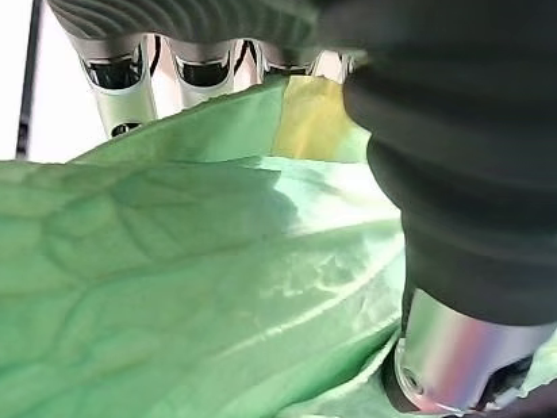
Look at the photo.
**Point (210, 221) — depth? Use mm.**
Maybe 113 millimeters.

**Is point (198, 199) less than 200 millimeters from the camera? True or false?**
true

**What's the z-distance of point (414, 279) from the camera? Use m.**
That's 0.085 meters.

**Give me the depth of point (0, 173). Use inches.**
The depth is 4.0 inches.

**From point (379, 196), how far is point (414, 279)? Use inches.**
Roughly 1.9 inches.

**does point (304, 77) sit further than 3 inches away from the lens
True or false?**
true

